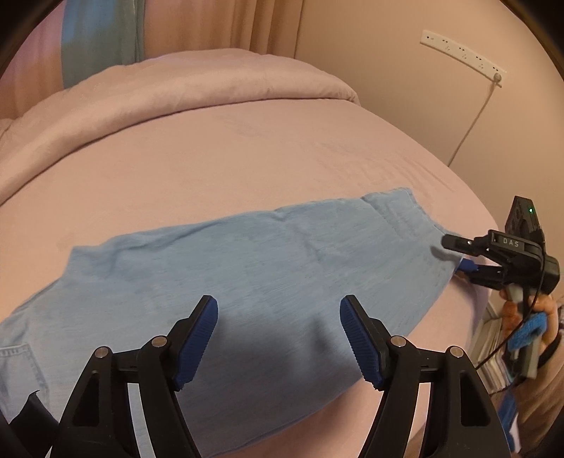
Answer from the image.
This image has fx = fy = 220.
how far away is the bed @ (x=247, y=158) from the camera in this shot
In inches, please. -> ~11.5 inches
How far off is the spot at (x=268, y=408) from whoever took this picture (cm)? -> ~11.4 centimetres
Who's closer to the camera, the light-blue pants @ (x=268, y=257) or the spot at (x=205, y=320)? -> the spot at (x=205, y=320)
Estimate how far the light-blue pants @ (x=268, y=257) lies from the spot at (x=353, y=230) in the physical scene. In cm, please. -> ~9.9 centimetres
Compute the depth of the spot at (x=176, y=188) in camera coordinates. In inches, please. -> ~9.4 inches
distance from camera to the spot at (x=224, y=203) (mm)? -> ~231 millimetres
